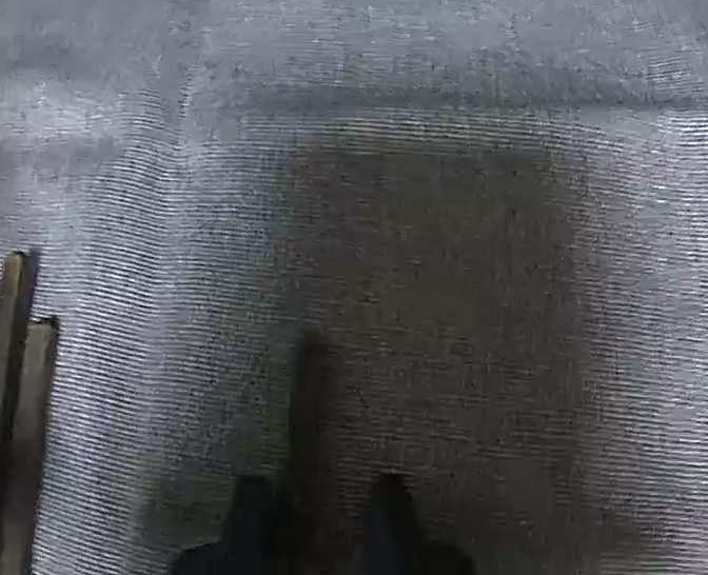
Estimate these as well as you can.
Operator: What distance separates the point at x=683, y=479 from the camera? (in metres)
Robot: It's 0.12 metres away.
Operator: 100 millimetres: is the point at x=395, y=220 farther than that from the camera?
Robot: yes
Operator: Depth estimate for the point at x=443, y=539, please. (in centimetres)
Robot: The depth is 12 centimetres.
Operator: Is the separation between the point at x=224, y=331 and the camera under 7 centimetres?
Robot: no
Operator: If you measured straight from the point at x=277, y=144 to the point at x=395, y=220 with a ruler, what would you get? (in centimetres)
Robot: About 4 centimetres apart.
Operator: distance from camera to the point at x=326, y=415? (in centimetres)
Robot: 13 centimetres.
